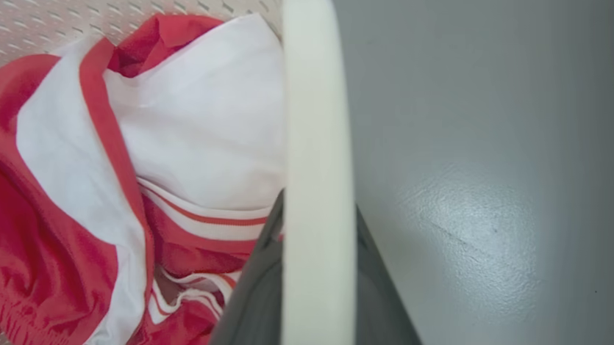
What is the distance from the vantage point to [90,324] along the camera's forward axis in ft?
0.553

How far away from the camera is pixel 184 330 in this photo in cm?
18.1

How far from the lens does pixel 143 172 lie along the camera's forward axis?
182 mm

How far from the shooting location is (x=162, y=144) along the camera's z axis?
0.177 metres

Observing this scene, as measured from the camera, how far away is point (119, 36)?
19.7cm

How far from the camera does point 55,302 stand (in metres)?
0.172

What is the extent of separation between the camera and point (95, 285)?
7.12 inches

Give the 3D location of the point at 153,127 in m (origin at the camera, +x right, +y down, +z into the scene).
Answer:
(-0.076, -0.023, 0.178)

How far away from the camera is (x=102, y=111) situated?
16.9 cm

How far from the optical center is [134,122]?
0.179 m
